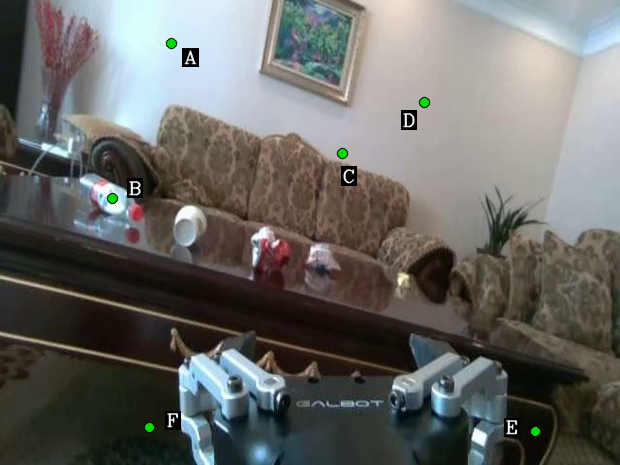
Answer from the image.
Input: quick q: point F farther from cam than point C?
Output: No.
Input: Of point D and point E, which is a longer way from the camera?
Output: point D
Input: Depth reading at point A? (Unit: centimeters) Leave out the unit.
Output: 271.7
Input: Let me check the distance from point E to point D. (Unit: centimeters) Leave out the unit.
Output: 258.6
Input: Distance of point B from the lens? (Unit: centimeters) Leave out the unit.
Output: 89.5
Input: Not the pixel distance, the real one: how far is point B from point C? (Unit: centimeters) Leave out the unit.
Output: 232.3
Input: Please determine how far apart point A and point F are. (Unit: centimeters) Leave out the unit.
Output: 249.2
